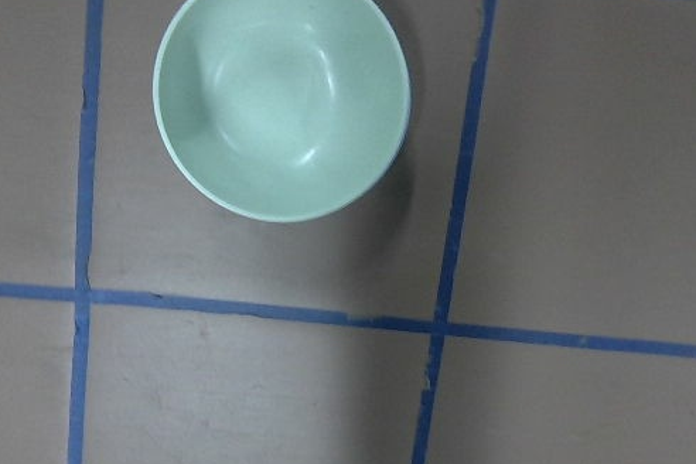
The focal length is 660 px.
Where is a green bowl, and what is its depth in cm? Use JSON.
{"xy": [282, 75], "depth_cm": 40.7}
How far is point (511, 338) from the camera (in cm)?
45.9
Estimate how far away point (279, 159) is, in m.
0.41
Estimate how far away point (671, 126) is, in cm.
43.5
